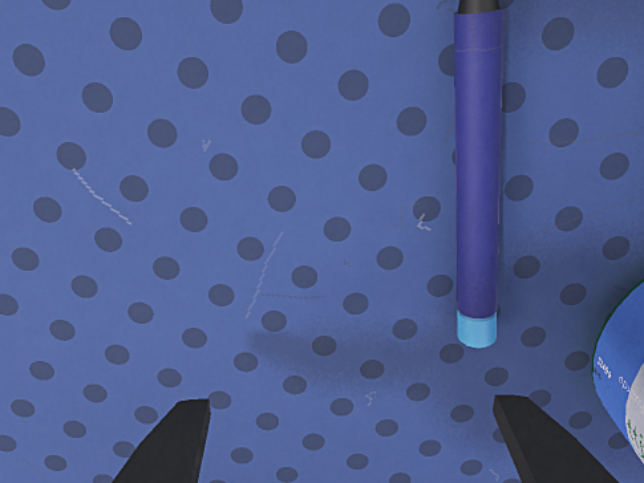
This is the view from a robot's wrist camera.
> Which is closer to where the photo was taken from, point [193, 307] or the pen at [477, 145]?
pen at [477, 145]
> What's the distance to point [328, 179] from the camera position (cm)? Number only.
13.5
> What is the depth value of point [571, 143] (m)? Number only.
0.133
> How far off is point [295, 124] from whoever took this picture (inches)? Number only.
5.0
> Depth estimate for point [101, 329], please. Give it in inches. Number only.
6.0
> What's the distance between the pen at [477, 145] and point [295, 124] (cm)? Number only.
4.1
